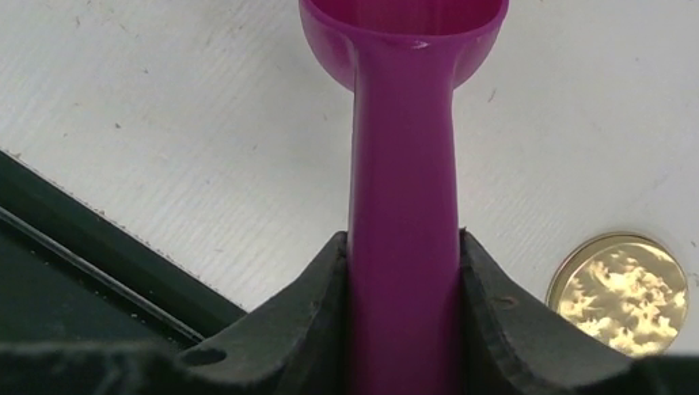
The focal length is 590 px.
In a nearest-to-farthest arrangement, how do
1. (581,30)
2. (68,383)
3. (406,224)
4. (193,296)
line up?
(68,383) < (406,224) < (581,30) < (193,296)

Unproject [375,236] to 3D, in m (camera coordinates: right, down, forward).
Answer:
(0.006, 0.008, 0.123)

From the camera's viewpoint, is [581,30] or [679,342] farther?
[679,342]

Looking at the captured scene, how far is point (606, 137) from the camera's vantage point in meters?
0.310

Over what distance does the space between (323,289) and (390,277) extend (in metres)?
0.020

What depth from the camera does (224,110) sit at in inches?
11.52

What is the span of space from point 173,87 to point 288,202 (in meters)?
0.079

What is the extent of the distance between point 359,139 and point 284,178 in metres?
0.171

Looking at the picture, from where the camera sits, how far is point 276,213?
30.8 cm

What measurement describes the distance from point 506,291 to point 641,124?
0.254 meters

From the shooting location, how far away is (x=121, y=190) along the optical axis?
300mm

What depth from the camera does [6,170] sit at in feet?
0.969

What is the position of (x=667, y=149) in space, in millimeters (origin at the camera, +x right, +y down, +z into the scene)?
(180, -27, 314)

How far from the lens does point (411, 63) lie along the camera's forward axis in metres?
0.142

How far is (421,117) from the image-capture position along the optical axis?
136 mm

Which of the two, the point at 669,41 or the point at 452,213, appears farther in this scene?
the point at 669,41

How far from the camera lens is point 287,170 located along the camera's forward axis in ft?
0.993

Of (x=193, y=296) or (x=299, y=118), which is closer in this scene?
(x=299, y=118)

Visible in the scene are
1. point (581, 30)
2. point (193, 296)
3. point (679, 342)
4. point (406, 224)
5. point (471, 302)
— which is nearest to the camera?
point (471, 302)

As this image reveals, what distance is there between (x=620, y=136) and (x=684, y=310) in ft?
0.387

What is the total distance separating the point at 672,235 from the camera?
0.329 meters

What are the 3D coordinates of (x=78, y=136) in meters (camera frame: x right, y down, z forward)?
(-0.128, -0.030, 0.292)

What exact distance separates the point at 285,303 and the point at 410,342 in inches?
1.13
